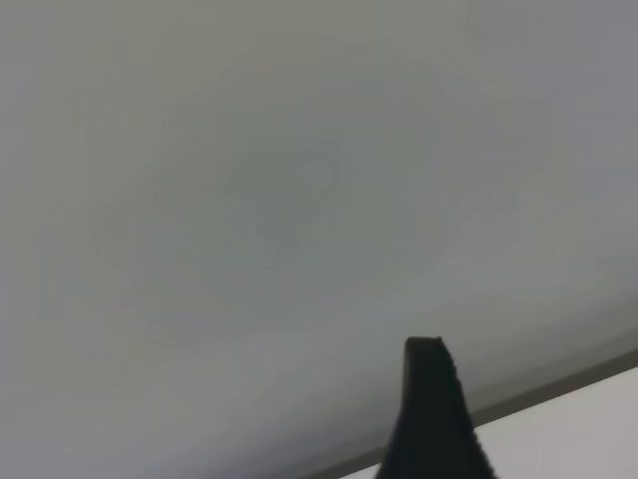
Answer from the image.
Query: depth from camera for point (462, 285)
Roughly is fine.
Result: 50 centimetres
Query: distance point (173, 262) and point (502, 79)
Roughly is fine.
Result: 25 centimetres
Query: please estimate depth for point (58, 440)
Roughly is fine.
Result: 49 centimetres
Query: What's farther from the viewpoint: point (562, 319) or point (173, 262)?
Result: point (562, 319)
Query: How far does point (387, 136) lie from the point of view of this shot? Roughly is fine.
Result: 40 centimetres
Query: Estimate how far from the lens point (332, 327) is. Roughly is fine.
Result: 49 centimetres
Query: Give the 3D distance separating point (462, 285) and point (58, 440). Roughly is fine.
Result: 34 centimetres
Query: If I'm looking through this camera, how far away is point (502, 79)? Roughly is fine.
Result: 40 centimetres
